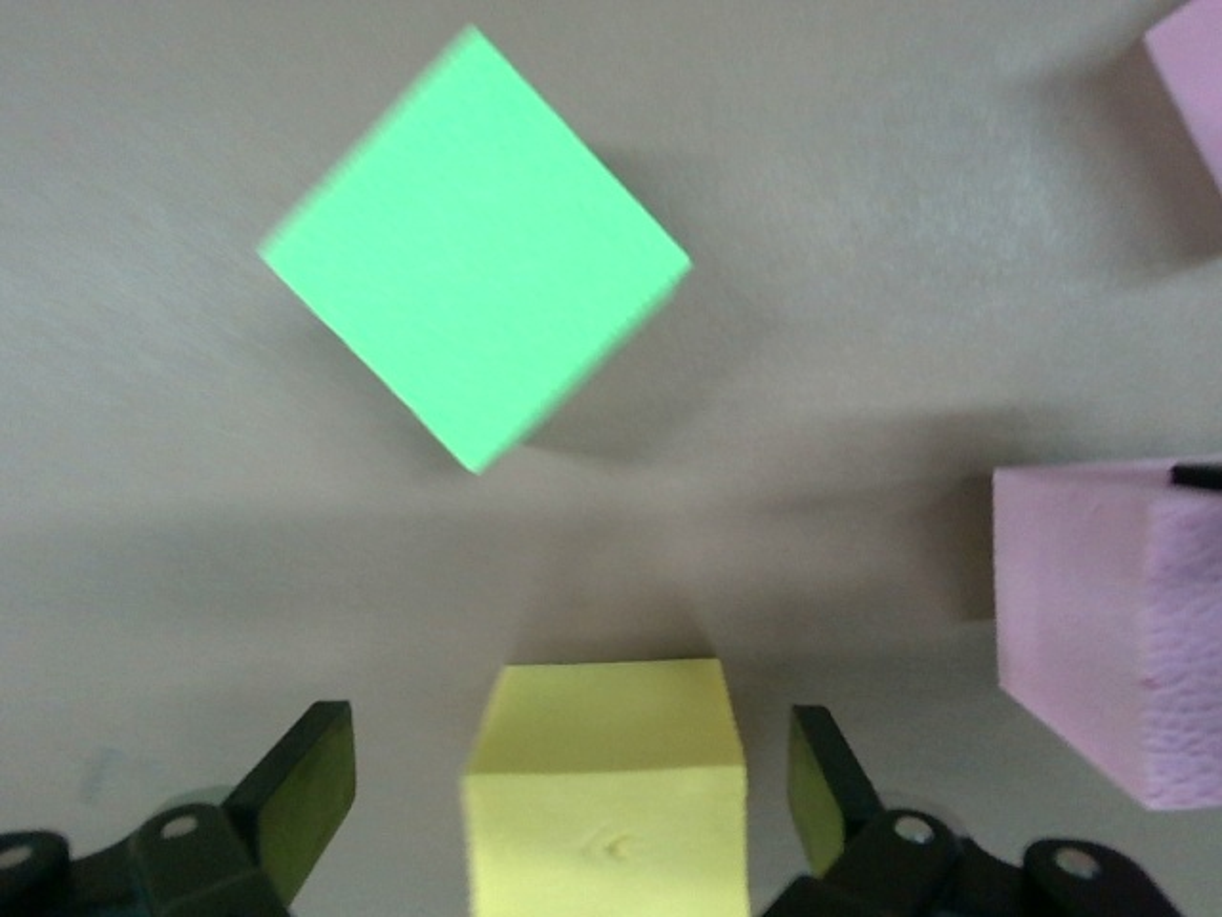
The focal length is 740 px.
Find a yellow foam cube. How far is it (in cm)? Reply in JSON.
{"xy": [604, 784], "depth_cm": 15.5}
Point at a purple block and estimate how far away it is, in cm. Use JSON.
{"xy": [1104, 553], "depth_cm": 14.5}
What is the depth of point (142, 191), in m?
0.199
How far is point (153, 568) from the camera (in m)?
0.211
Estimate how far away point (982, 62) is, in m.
0.190
